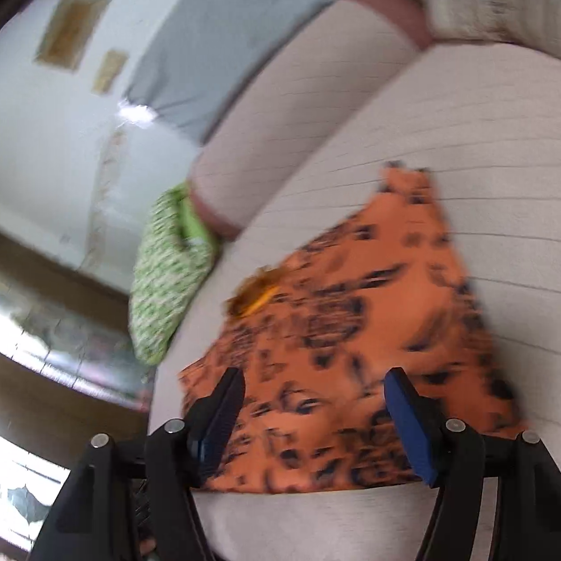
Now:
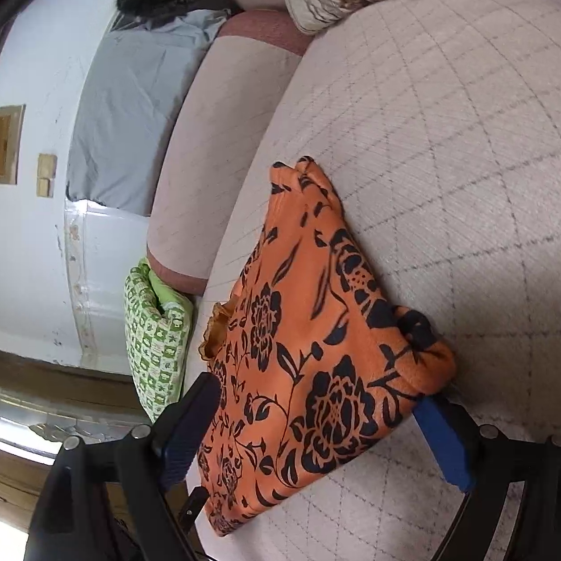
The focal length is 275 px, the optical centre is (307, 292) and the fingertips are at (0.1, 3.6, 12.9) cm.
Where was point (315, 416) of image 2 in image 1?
[375, 436]
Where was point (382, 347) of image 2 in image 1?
[493, 414]
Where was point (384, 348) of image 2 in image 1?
[494, 415]
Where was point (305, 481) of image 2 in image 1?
[340, 488]
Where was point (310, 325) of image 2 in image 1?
[403, 353]
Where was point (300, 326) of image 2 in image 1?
[389, 349]
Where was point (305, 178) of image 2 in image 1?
[421, 193]
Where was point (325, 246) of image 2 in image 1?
[443, 287]
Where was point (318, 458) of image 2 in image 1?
[370, 475]
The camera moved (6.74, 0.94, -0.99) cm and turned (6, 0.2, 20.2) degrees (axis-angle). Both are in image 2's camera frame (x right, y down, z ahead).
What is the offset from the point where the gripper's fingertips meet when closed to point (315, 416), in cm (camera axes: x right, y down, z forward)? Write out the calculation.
In image 1: (375, 436)
Lens distortion: too large to triangulate
Depth ≈ 15.5 cm
Right of the camera ≈ 0.5 cm
Down from the camera ≈ 7.6 cm
Offset = (right, down, depth) - fingertips = (0.5, 7.6, 15.5) - (0.1, 3.6, 12.9) = (0.4, 4.0, 2.6) cm
Between the fingers? no
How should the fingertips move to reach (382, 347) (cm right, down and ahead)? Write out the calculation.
In image 1: (493, 414)
Lens distortion: too large to triangulate
Depth ≈ 12.0 cm
Right of the camera ≈ 3.4 cm
Down from the camera ≈ 2.5 cm
Offset = (right, down, depth) - fingertips = (3.4, 2.5, 12.0) - (0.1, 3.6, 12.9) = (3.3, -1.1, -0.9) cm
Between the fingers? maybe
